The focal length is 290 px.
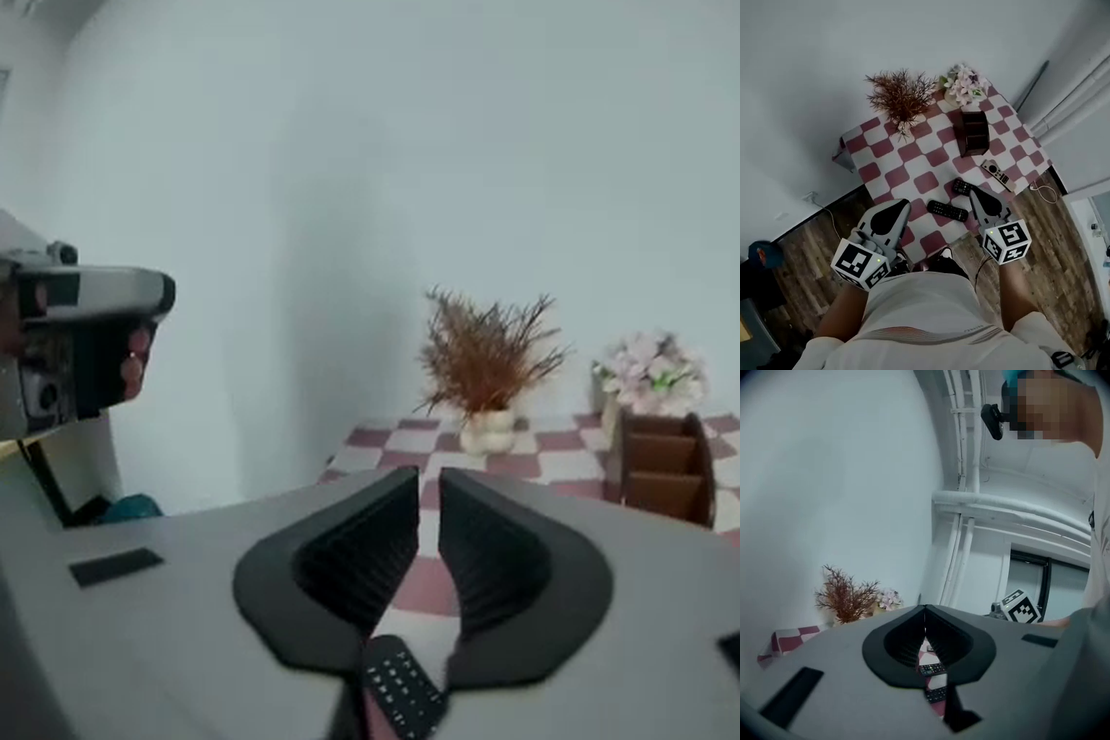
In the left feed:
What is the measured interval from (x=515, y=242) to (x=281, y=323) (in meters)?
0.510

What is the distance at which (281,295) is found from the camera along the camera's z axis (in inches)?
24.58

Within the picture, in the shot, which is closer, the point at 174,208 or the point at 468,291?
the point at 468,291

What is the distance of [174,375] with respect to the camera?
2.708 feet

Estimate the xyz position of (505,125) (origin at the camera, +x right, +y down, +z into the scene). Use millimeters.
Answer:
(225, -431, 374)

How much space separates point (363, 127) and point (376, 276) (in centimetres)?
29.5

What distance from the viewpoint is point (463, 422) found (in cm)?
47.4

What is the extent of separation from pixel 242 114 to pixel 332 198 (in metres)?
0.331

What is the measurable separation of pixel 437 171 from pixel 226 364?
65.7 cm

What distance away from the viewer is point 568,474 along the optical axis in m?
0.382

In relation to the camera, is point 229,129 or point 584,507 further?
point 229,129

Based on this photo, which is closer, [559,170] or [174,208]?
[559,170]

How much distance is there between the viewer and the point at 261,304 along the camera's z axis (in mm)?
648

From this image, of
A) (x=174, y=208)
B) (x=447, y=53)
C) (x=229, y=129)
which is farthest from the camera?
(x=174, y=208)

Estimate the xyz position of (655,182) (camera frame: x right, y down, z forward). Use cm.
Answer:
(51.4, -33.4, 31.3)

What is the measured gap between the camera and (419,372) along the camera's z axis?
0.587 meters

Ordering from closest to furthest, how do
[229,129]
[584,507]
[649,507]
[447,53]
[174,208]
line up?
[584,507], [649,507], [447,53], [229,129], [174,208]

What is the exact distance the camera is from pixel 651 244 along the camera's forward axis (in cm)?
35.7

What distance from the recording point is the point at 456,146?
1.368 feet

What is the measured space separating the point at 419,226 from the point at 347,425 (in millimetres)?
454

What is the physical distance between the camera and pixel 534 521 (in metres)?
0.066

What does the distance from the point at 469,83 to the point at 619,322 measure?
1.778 ft

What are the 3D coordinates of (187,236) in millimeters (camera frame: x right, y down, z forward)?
(-473, -317, 661)
